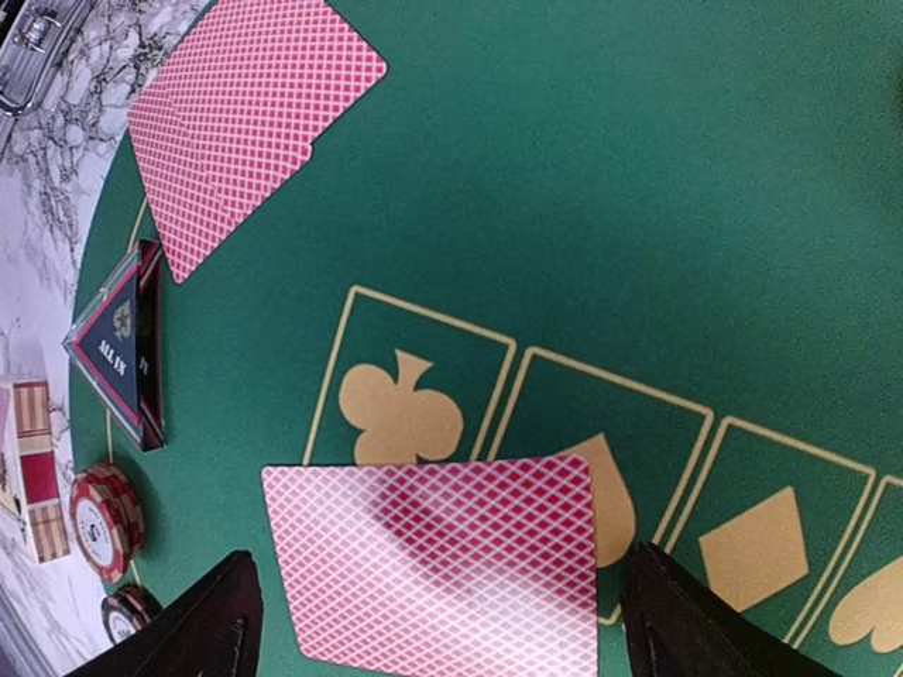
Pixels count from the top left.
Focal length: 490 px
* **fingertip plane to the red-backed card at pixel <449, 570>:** 0.012 m.
